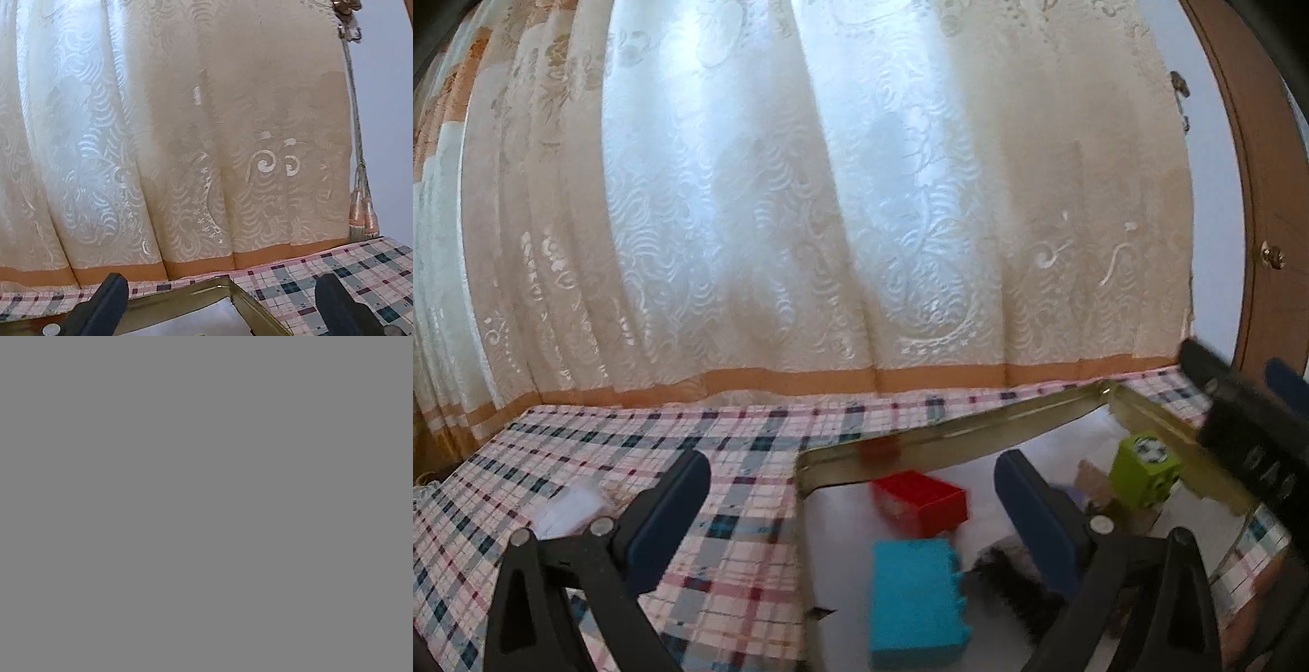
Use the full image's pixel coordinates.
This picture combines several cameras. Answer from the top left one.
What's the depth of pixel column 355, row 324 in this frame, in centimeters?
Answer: 6cm
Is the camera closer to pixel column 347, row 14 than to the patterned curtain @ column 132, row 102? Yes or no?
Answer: no
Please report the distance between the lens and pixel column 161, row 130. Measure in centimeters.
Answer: 34cm
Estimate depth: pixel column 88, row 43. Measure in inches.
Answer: 11in
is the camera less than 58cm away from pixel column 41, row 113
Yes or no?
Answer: yes
